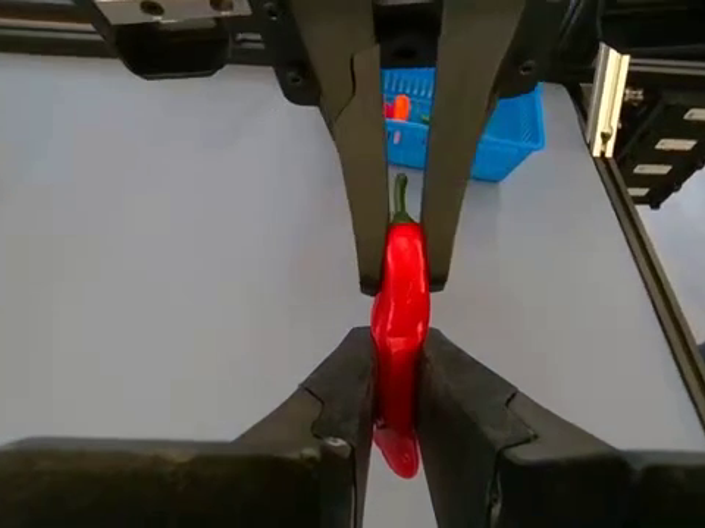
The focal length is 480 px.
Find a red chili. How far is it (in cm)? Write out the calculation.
Pixel: (401, 301)
Edges: (372, 324), (428, 328)
Size in the image = sqrt((428 - 372)**2 + (328 - 324)**2) = 56 px
True size ~ 1.1 cm
Distance from the camera = focal length * true size / size in the image = 480 * 1.1 / 56 = 9.4 cm
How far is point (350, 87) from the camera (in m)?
0.11
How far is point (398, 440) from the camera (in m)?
0.09
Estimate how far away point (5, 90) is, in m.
0.41
